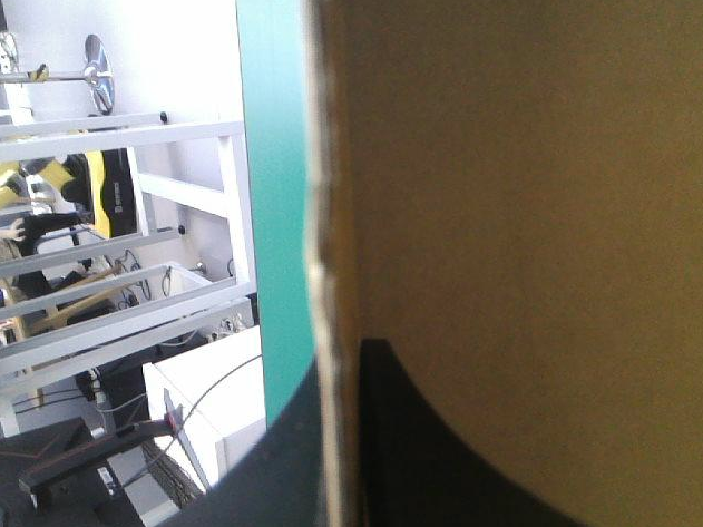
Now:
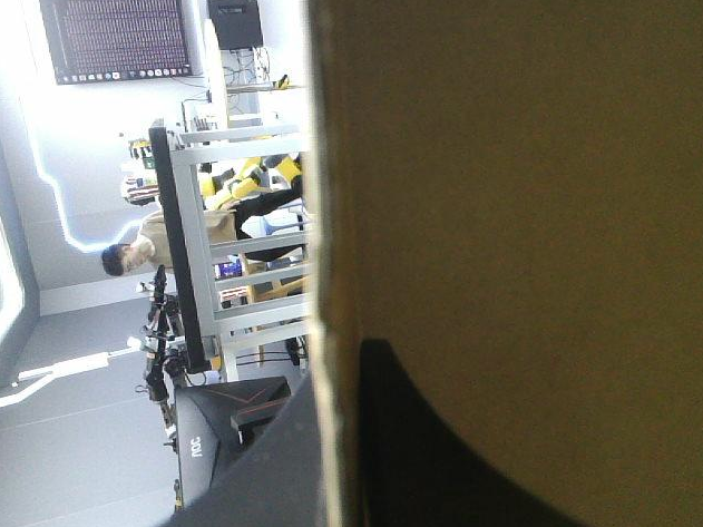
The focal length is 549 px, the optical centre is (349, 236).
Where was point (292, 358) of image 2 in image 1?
[85, 394]
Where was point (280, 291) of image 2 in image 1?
[57, 318]
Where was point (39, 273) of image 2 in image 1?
out of view
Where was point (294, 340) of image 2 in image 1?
[87, 373]
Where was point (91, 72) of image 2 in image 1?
out of view
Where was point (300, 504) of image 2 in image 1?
on the gripper
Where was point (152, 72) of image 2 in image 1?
out of view
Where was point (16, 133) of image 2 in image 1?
out of view
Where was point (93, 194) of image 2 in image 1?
out of view
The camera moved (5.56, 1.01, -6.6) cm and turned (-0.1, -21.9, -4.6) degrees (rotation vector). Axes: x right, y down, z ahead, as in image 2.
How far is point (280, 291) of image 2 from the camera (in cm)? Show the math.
In image 1: (57, 318)
Lens distortion: small
Without the rotation = (57, 318) rotated by (0.1, 21.9, 4.6) degrees = (285, 295)
Shift in x = 285 − 280 = 5 px, too small to triangulate
Depth ≈ 316.8 cm
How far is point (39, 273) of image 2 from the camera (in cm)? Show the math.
In image 1: out of view, so can't triangulate
Depth ≈ 446.3 cm
